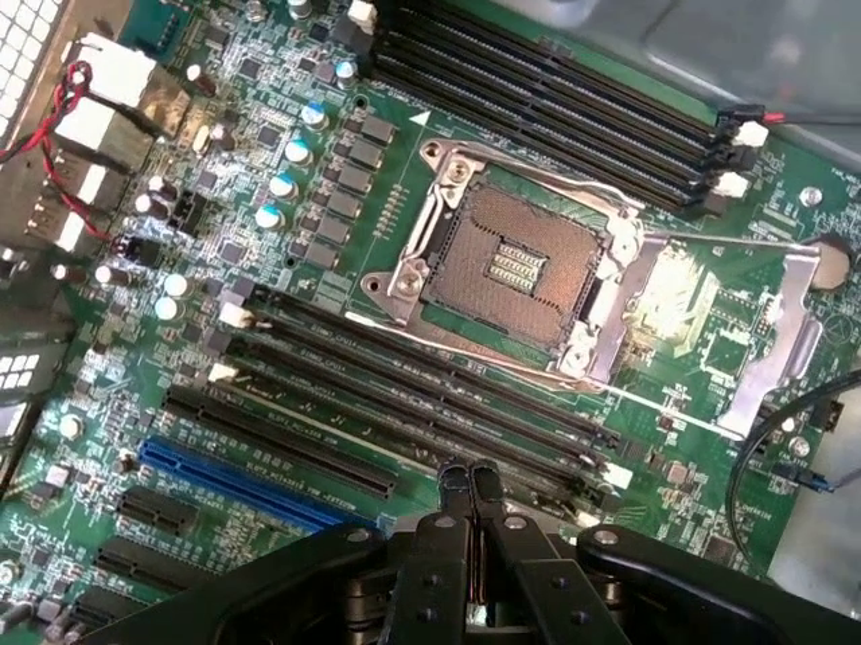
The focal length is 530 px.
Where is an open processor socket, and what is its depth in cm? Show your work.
Pixel: (518, 262)
Endpoints: (414, 226), (617, 292)
Apparent size = sqrt((617 - 414)^2 + (292 - 226)^2) = 213 px
Actual size: about 8.1 cm
Distance = focal length * actual size / apparent size = 530 * 8.1 / 213 = 20.2 cm
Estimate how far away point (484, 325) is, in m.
0.203
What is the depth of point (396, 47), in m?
0.197
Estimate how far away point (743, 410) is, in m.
0.153
